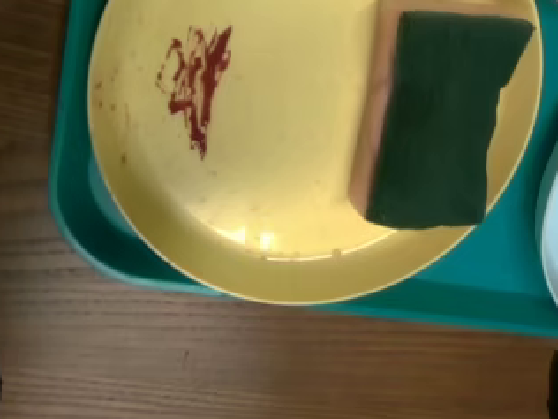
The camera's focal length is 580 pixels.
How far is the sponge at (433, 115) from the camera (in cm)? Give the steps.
Physical size ≈ 5.3 cm
Edges: (366, 105), (495, 126)
Size in pixels = √((495 - 366)² + (126 - 105)²) = 131 px
Depth = focal length × physical size / size in pixels = 580 × 5.3 / 131 = 23.5 cm
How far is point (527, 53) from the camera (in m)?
0.234
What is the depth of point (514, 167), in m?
0.254
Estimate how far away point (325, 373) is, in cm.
31.3
